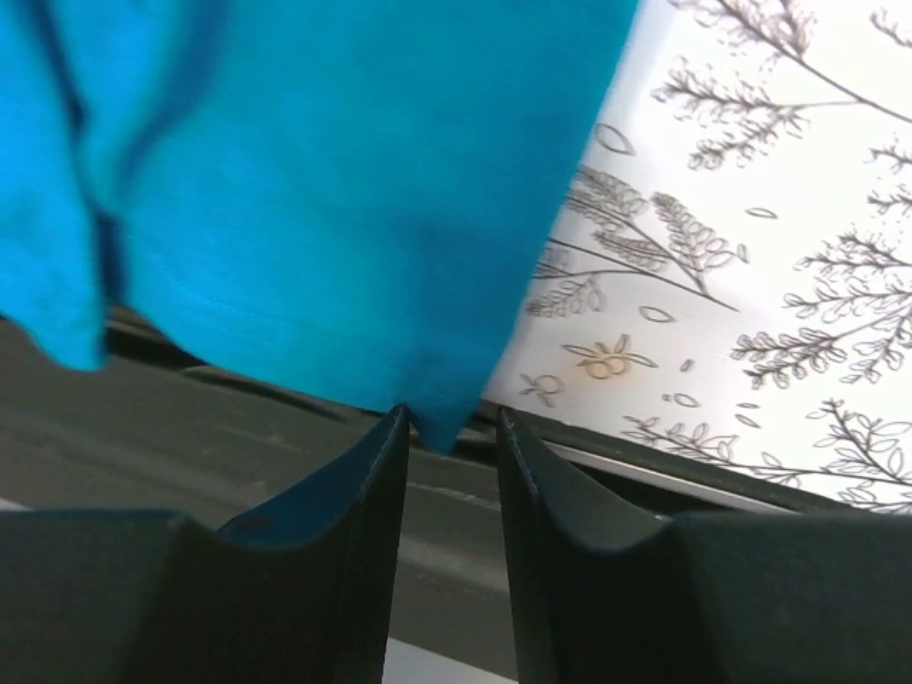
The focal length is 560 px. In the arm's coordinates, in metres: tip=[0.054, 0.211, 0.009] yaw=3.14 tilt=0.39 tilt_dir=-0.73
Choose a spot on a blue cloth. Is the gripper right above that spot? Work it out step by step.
Blue cloth: at (324, 181)
Spot straight below the gripper: (451, 420)
Error right in the image ≈ -0.024 m
Error up in the image ≈ 0.064 m
Image right, in the arm's axes = (cos(yaw), sin(yaw)) = (cos(3.14), sin(3.14)) = (-1.000, 0.002)
Image up, in the arm's axes = (-sin(yaw), cos(yaw)) = (-0.002, -1.000)
Move = error right × image right + error up × image up = -0.024 × (-1.000, 0.002) + 0.064 × (-0.002, -1.000) = (0.024, -0.064) m
Target = tip + move = (0.054, 0.211) + (0.024, -0.064) = (0.078, 0.147) m
Distance to move = √(0.024² + (-0.064)²) = 0.068 m
Lined up (within 0.02 m)? 0.068 ≥ 0.02, so no
